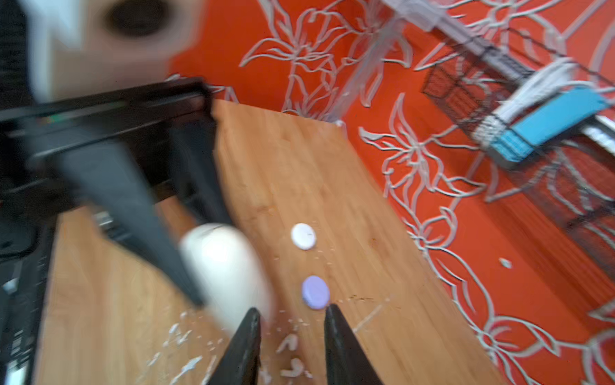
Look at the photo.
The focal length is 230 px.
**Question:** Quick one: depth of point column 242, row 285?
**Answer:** Approx. 9.7 centimeters

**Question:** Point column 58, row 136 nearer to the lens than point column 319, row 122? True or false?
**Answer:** True

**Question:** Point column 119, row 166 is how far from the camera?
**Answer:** Approx. 9.4 centimeters

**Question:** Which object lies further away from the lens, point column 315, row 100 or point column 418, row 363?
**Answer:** Point column 315, row 100

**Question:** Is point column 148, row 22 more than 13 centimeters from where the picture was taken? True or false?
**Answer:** False

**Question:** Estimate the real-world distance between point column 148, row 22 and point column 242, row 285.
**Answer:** Approx. 9.2 centimeters

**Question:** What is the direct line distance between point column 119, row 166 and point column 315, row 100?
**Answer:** Approx. 78.9 centimeters

